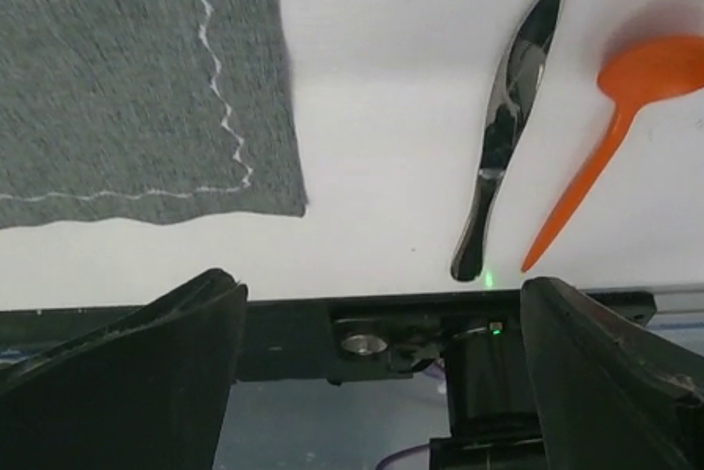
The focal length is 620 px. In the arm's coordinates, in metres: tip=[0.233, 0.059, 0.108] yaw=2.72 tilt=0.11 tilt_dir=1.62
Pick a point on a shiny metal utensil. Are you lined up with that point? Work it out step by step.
Shiny metal utensil: at (522, 66)
Spot straight below the gripper: (369, 30)
Gap right in the image ≈ 0.053 m
Gap up in the image ≈ -0.016 m
Image right, in the arm's axes = (cos(yaw), sin(yaw)) = (cos(2.72), sin(2.72)) = (-0.912, 0.409)
Image up, in the arm's axes = (-sin(yaw), cos(yaw)) = (-0.409, -0.912)
Move = gap right * image right + gap up * image up = 0.053 * (-0.912, 0.409) + (-0.016) * (-0.409, -0.912) = (-0.042, 0.036) m
Goal = tip + move = (0.233, 0.059) + (-0.042, 0.036) = (0.191, 0.095) m
Length of the move = sqrt((-0.042)^2 + 0.036^2) = 0.055 m
Lined up (within 0.02 m)? 0.055 >= 0.02, so no
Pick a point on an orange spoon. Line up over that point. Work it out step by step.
Orange spoon: at (657, 69)
Spot straight below the gripper: (369, 30)
Gap right in the image ≈ 0.098 m
Gap up in the image ≈ -0.012 m
Image right, in the arm's axes = (cos(yaw), sin(yaw)) = (cos(2.72), sin(2.72)) = (-0.912, 0.409)
Image up, in the arm's axes = (-sin(yaw), cos(yaw)) = (-0.409, -0.912)
Move = gap right * image right + gap up * image up = 0.098 * (-0.912, 0.409) + (-0.012) * (-0.409, -0.912) = (-0.084, 0.051) m
Goal = tip + move = (0.233, 0.059) + (-0.084, 0.051) = (0.149, 0.110) m
Length of the move = sqrt((-0.084)^2 + 0.051^2) = 0.098 m
Lined up before the move (within 0.02 m)? 0.098 >= 0.02, so no
